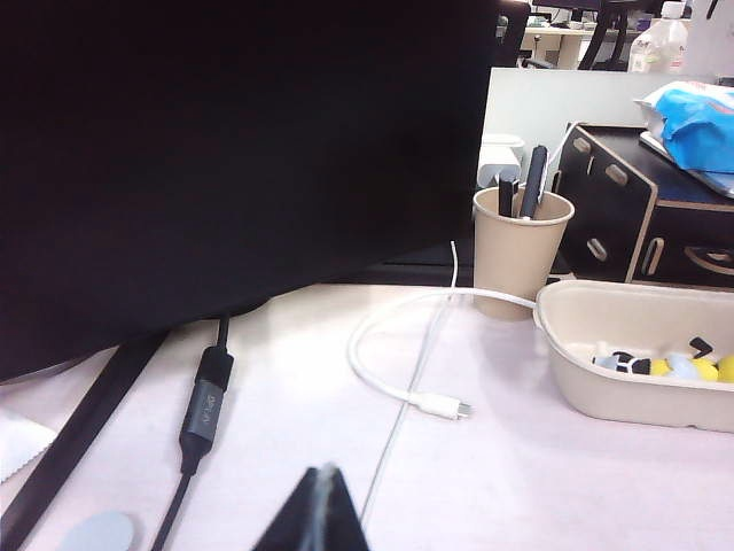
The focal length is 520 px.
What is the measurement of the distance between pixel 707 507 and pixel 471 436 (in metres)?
0.126

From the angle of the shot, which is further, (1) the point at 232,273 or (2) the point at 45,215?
(1) the point at 232,273

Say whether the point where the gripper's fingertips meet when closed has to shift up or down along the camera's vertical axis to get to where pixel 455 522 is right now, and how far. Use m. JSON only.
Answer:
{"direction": "down", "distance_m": 0.086}

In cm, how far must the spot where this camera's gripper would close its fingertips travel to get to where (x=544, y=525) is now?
21.1

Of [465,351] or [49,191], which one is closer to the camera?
[49,191]

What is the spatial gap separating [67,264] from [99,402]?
93mm

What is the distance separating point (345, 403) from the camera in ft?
1.099

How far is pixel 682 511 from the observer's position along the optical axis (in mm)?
273

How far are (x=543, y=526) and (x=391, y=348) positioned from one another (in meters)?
0.161

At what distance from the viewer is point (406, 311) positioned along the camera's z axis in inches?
17.02

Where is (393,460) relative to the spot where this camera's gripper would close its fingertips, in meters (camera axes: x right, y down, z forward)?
(0.019, 0.066, 0.200)

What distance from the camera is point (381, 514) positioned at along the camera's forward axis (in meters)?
0.266

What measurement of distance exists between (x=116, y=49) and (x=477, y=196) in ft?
0.883

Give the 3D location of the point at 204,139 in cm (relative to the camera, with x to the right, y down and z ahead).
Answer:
(-9.3, -7.4, 28.2)

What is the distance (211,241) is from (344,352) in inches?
5.03

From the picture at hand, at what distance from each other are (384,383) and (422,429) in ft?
0.142

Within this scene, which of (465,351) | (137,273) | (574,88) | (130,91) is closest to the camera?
(130,91)

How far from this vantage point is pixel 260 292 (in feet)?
1.161

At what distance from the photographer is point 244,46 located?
27.1 cm

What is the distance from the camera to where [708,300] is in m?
0.374

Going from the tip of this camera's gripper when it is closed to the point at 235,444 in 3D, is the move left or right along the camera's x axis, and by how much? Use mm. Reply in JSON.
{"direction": "left", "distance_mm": 72}

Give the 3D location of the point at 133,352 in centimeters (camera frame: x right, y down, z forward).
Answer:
(-16.8, 5.2, 36.1)

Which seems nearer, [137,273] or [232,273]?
[137,273]

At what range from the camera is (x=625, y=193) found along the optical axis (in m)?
0.399

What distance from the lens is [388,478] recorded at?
28.5 centimetres

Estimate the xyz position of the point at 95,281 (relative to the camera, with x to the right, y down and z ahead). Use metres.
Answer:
(-0.154, 0.003, 0.287)

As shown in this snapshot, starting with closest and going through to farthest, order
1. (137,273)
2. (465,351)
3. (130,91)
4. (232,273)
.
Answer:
(130,91) < (137,273) < (232,273) < (465,351)
